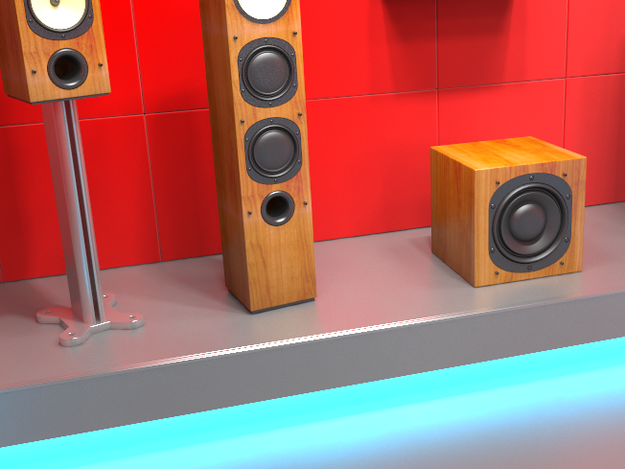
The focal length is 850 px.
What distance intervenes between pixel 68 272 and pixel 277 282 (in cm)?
58

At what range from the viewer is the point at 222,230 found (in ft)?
8.26

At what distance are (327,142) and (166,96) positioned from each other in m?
0.56

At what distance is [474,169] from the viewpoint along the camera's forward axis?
2.39 meters

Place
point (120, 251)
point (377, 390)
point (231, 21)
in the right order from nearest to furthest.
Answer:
point (231, 21), point (377, 390), point (120, 251)

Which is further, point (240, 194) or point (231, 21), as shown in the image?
point (240, 194)

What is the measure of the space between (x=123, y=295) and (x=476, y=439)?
114cm

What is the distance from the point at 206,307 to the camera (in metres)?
2.48

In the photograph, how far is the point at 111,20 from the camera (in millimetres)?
2630

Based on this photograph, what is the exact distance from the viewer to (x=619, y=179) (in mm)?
3225

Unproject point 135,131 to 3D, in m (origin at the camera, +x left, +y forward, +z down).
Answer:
(0.56, 2.74, -0.33)

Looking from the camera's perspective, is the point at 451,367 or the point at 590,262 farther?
the point at 590,262

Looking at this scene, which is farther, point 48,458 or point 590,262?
point 590,262

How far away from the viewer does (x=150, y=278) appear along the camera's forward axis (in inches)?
108

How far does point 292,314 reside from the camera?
239cm

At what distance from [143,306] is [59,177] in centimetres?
47

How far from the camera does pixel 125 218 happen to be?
281 cm

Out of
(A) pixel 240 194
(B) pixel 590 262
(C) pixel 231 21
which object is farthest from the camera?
(B) pixel 590 262

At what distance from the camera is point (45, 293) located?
2.66 meters

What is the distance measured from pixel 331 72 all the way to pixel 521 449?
1379 mm

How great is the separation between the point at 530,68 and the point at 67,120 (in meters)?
1.64

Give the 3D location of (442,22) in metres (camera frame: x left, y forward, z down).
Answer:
(-0.44, 2.88, -0.72)

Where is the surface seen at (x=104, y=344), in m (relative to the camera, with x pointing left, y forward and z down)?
(0.55, 2.27, 0.29)
